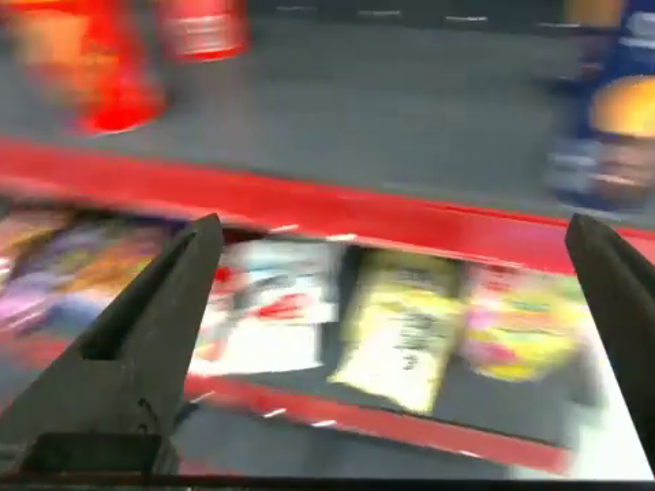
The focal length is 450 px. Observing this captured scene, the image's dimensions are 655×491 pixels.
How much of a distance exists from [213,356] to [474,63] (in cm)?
55.0

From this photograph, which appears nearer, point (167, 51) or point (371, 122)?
point (371, 122)

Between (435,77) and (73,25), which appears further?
(435,77)

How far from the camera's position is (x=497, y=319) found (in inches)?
22.46

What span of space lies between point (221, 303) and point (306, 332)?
14.8 centimetres

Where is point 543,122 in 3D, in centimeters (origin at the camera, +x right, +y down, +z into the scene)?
(18.3, -10.4, 36.4)

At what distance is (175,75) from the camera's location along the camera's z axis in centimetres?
45.3

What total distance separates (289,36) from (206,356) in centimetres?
47.7

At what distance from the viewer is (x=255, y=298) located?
0.728m

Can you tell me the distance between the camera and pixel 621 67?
0.224 metres

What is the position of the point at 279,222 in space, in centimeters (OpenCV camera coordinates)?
(-3.6, -1.7, 34.5)

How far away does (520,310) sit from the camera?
0.553 meters

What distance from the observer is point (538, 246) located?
297mm

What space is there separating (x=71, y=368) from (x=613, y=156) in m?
0.284

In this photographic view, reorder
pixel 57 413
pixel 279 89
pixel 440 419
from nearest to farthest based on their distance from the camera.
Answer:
pixel 57 413
pixel 279 89
pixel 440 419

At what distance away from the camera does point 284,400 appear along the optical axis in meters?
0.680

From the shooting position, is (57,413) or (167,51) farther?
(167,51)

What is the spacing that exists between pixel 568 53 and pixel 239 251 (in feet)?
1.819

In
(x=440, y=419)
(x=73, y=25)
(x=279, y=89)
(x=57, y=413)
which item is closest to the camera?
(x=57, y=413)

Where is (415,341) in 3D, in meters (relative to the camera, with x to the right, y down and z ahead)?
(0.136, 0.148, 0.677)

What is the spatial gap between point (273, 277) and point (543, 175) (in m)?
0.502

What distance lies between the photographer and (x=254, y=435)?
29.91 inches

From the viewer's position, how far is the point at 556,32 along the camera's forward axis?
47.0 centimetres
